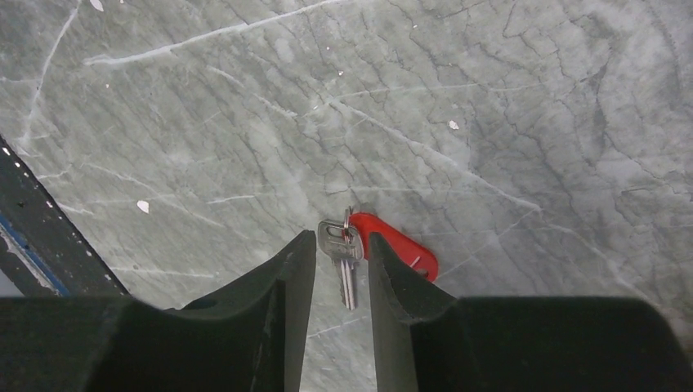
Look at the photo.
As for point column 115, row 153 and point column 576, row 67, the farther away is point column 115, row 153.
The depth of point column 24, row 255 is 268 mm.
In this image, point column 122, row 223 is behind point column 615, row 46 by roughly 114 mm.
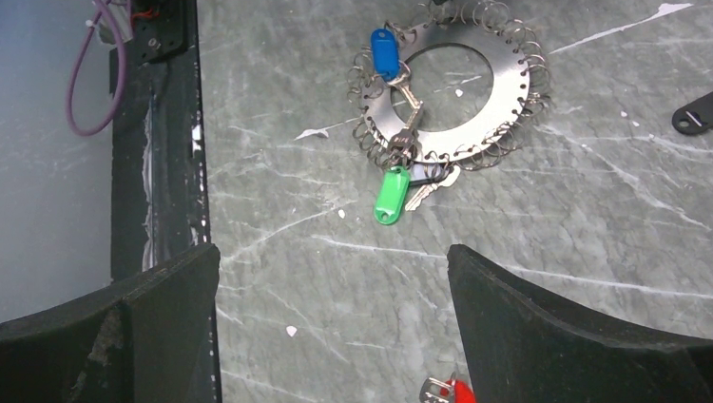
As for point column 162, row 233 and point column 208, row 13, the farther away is point column 208, row 13.
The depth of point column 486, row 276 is 111 mm.
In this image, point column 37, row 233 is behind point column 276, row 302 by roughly 113 mm.
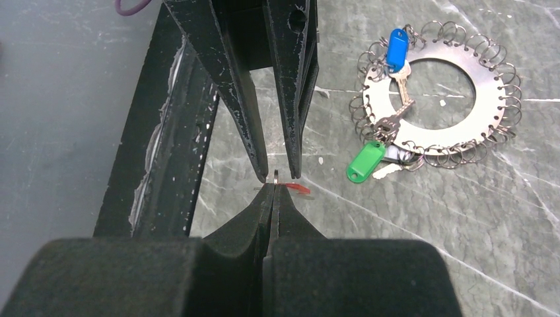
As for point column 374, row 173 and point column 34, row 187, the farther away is point column 34, row 187.
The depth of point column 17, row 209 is 365 mm.
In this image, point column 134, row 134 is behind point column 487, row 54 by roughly 52 mm.
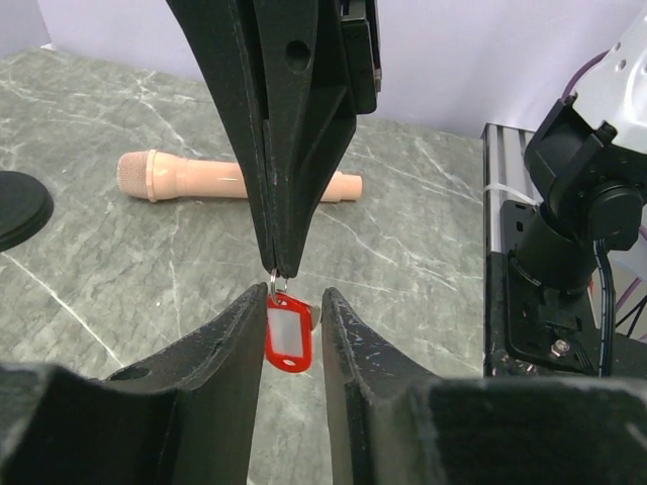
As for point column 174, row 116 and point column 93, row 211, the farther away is point column 174, row 116.
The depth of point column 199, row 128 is 536 mm.
